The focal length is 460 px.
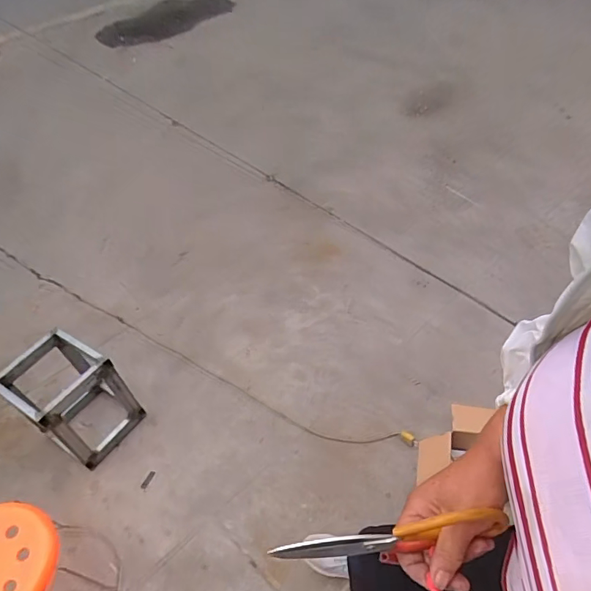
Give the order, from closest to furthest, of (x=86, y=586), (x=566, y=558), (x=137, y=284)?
(x=566, y=558) < (x=86, y=586) < (x=137, y=284)

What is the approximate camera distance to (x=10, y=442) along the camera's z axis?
1.57 m

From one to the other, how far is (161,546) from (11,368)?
2.151 ft

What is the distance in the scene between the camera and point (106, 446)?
148.8cm

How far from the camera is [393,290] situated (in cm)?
186.4

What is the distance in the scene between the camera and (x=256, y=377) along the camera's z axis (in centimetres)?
165.3

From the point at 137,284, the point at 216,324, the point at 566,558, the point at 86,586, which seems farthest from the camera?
the point at 137,284

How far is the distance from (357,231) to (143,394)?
118.6cm

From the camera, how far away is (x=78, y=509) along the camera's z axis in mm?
1385

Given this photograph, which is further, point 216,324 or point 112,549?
point 216,324

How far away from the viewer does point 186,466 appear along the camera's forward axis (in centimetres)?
137.9

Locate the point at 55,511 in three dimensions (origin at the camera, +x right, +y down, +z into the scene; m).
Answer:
(-0.712, 0.650, 1.386)

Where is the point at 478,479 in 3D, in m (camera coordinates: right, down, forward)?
(0.158, 0.159, 0.376)

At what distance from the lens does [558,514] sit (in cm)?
22.8

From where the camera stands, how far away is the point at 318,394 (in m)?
1.58

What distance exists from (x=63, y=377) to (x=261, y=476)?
0.87m

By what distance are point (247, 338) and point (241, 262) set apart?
42.3 centimetres

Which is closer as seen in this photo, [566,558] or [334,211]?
[566,558]

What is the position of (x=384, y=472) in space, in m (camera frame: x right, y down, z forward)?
(0.274, 0.542, 1.358)

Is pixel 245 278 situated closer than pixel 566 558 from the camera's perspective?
No

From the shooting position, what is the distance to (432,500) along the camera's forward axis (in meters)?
0.38

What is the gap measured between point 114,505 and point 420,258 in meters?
1.49

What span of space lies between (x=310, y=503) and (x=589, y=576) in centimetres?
121.2
